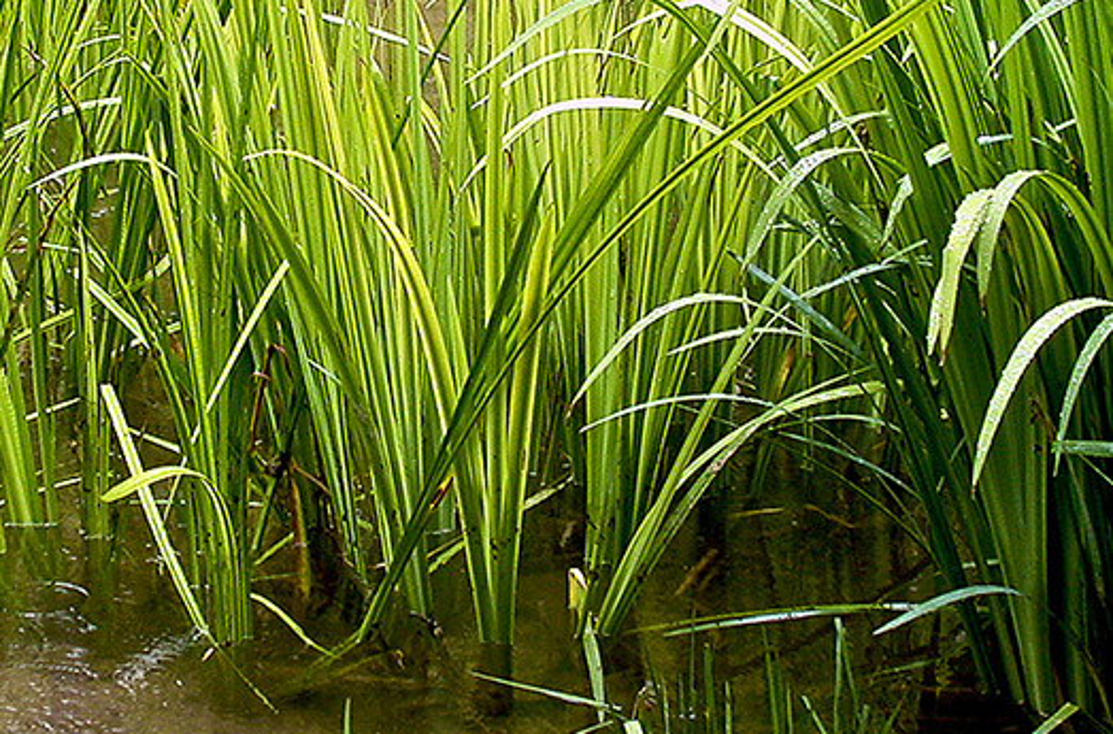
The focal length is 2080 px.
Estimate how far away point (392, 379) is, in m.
2.430
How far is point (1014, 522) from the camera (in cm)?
214.5
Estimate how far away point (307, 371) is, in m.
2.456
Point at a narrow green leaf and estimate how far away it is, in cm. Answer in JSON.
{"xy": [943, 605], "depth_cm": 212.0}
